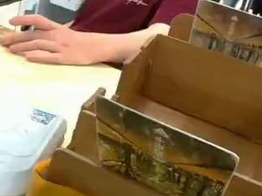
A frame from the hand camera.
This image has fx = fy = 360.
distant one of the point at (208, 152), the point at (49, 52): point at (49, 52)
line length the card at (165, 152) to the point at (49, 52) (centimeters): 44.7
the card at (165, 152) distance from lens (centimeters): 12.8
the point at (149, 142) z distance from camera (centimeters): 12.9
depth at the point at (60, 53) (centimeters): 55.3
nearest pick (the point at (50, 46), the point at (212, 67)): point at (212, 67)
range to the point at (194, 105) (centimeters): 25.1
